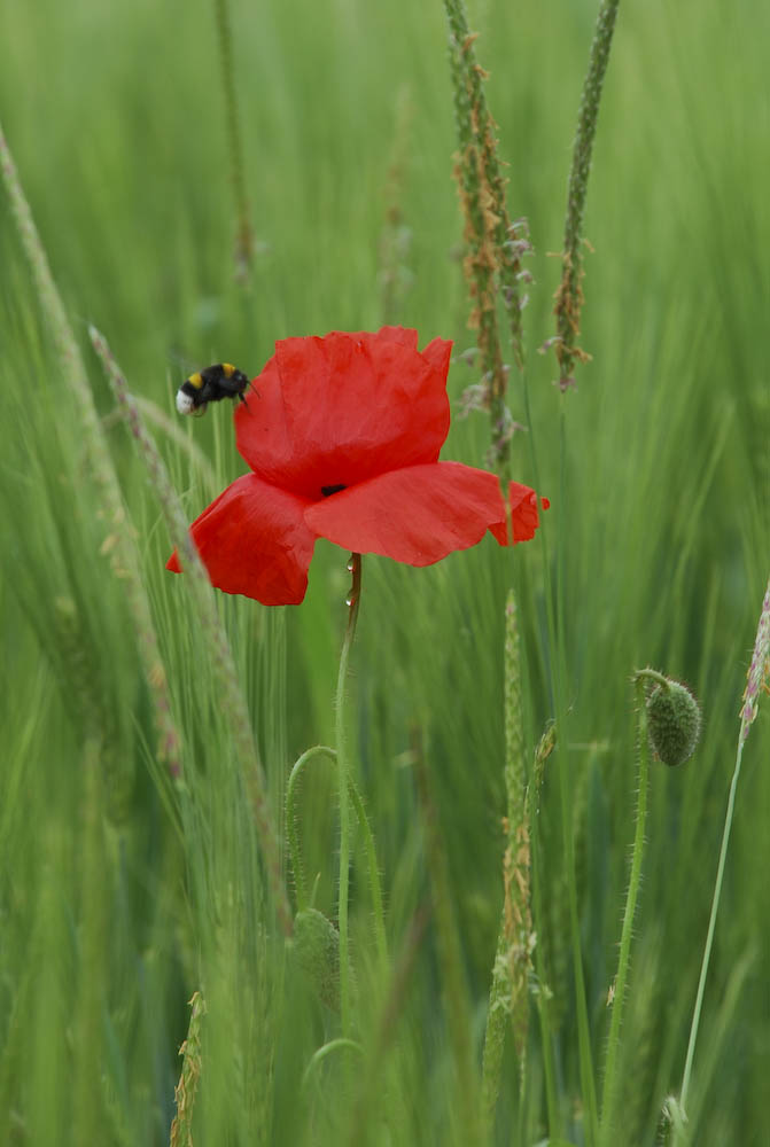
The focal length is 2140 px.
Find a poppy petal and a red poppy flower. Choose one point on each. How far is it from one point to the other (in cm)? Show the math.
Poppy petal: pixel (345, 410), depth ≈ 45.4 cm
Red poppy flower: pixel (349, 468), depth ≈ 45.5 cm
Offset across the image ≈ 1.2 cm
Depth offset = 45.5 - 45.4 = 0.1 cm
Straight-line distance = √(offset across the image² + depth offset²) = √(1.2² + 0.1²) = 1.2 cm
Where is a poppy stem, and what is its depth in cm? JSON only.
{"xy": [345, 788], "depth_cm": 41.5}
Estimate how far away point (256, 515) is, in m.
0.447
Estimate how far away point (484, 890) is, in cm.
57.6
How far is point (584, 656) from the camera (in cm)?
55.5
